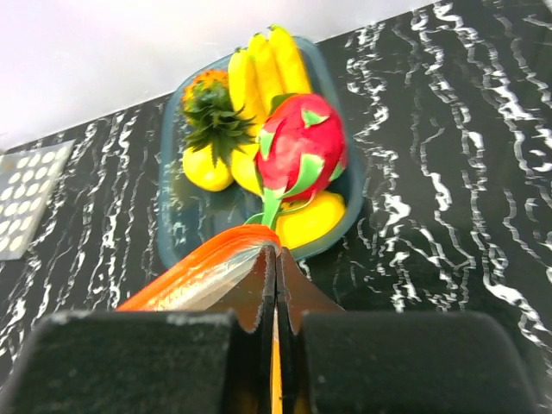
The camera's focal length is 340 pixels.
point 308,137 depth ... 32 centimeters.
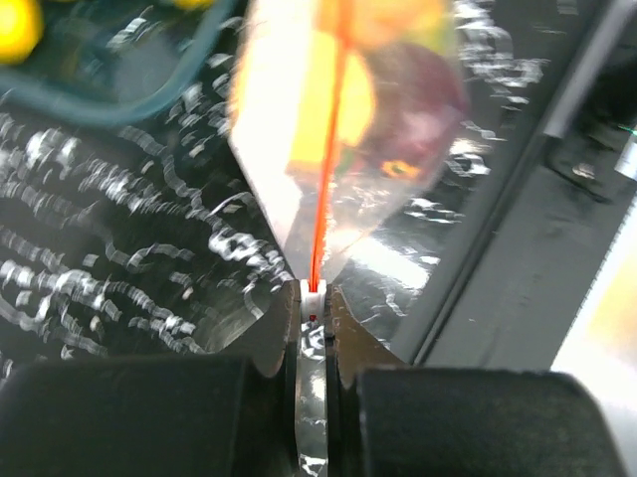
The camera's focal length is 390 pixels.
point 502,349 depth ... 39 centimeters.
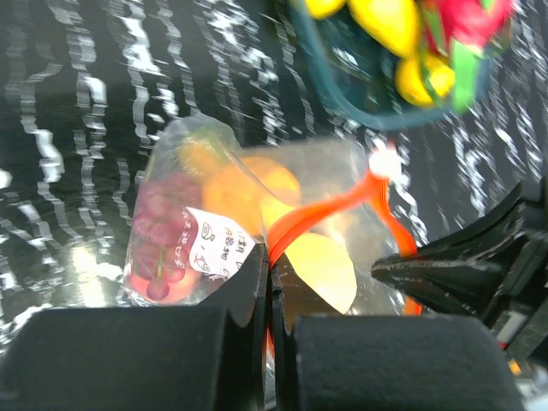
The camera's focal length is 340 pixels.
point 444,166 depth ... 49 centimeters.
